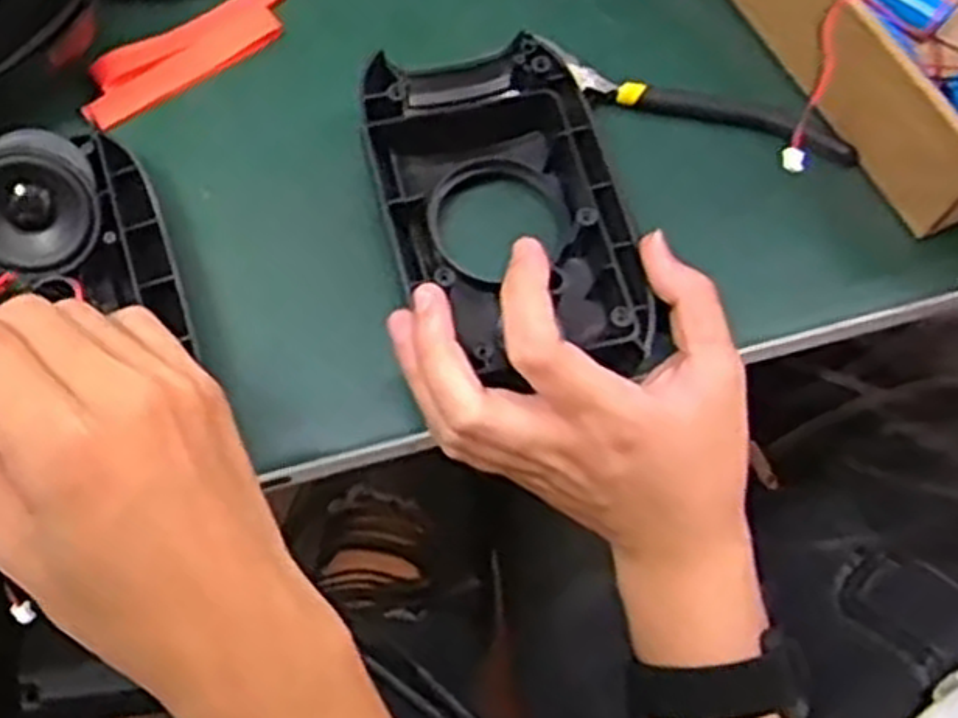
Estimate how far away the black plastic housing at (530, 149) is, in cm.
43.8
